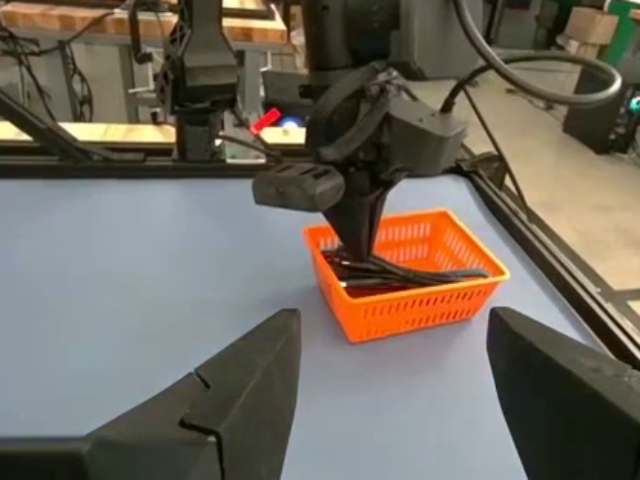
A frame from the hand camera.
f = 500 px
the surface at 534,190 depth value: 98.4 in
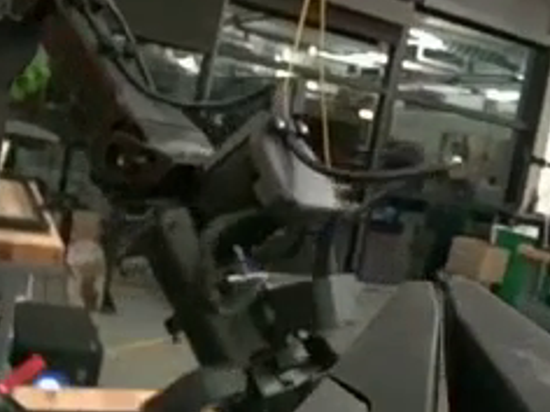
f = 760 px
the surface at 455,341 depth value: 3.5 in
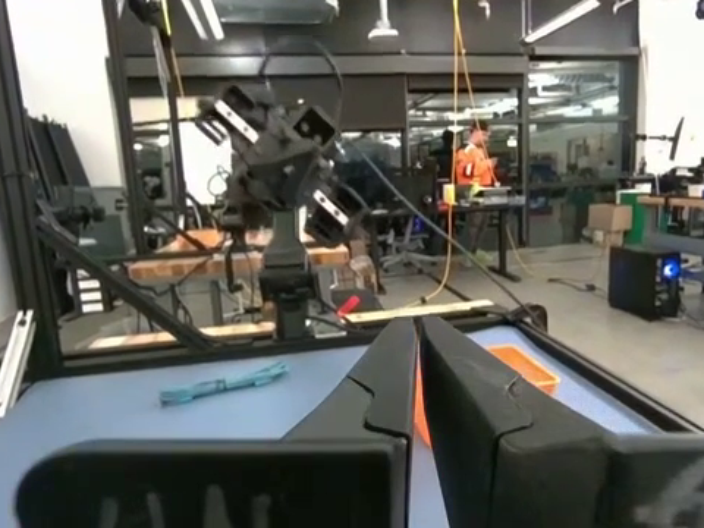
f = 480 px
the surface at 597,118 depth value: 183.9 in
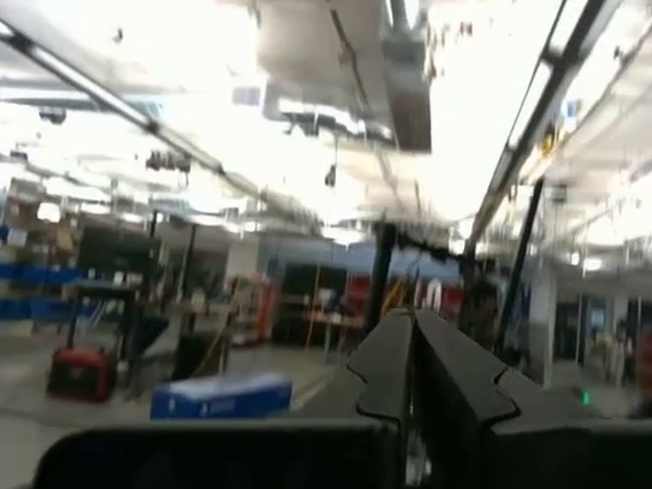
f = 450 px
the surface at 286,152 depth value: 191.9 in
